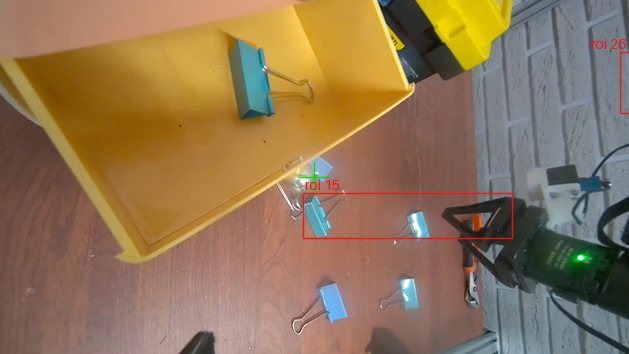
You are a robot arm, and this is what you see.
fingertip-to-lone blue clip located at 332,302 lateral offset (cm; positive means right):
+5.2
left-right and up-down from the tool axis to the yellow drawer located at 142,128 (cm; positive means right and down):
(-10.2, -5.4)
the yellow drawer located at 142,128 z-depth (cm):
16.1
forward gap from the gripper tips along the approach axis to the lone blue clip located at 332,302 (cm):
18.2
